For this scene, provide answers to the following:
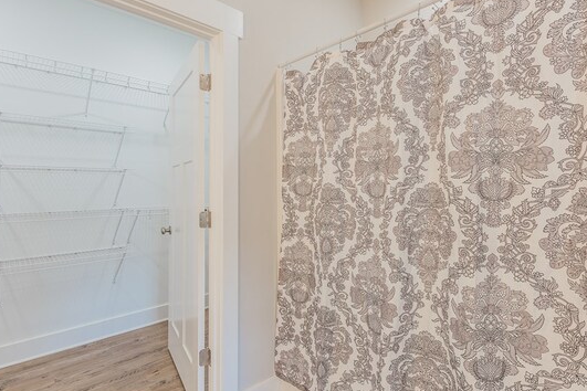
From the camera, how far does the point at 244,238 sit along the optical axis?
1.63m

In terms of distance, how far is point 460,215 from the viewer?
1.01m

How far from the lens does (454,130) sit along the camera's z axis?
1.02 m

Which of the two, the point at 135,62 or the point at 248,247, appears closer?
the point at 248,247

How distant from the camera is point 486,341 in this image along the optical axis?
0.96 metres

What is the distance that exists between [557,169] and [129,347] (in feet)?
9.00

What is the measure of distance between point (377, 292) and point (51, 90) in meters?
2.58

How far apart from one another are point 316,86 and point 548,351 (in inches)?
50.4

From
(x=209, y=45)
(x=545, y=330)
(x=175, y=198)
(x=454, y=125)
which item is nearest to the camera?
(x=545, y=330)

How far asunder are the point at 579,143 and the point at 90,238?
2905mm

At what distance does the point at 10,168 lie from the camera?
2178 mm

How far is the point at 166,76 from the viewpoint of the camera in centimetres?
286

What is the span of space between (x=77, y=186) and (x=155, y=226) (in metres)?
0.66

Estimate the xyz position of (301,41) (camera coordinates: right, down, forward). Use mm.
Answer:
(47, -888, 1831)

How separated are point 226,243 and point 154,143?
5.65ft

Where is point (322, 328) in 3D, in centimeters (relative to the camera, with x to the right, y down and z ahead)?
(13, 61, 147)

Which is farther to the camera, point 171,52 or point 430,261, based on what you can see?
point 171,52

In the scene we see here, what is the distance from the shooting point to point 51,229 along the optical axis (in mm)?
2359

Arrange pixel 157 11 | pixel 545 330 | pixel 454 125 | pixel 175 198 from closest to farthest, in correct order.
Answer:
pixel 545 330 → pixel 454 125 → pixel 157 11 → pixel 175 198

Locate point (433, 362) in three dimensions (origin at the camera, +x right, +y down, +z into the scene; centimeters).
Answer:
(49, 58, 110)

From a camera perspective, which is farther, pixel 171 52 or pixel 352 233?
pixel 171 52

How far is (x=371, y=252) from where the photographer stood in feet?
4.22

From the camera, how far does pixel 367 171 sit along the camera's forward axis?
1.30m
